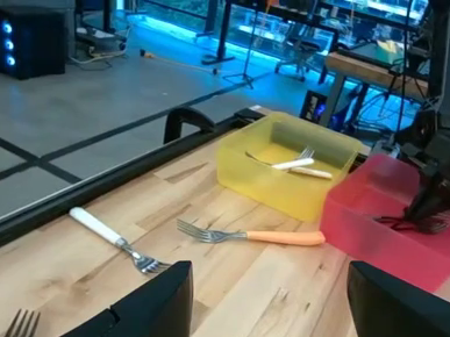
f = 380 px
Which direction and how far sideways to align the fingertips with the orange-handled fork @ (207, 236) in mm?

48 to the left

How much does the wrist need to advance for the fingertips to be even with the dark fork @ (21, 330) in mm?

172

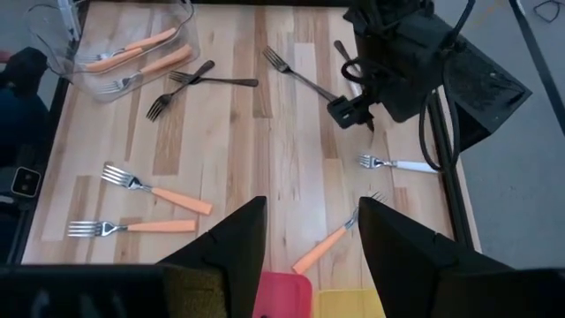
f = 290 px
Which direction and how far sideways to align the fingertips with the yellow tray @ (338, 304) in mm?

74 to the right

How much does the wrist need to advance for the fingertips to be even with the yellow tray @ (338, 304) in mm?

248

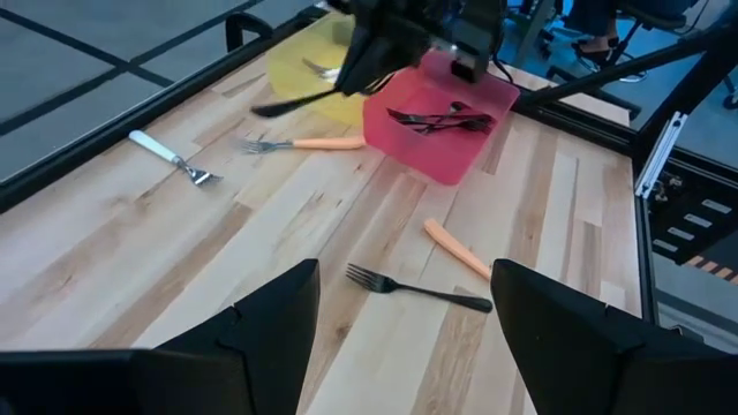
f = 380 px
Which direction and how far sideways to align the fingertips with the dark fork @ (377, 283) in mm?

6 to the left

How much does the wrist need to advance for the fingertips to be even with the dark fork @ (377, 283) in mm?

285

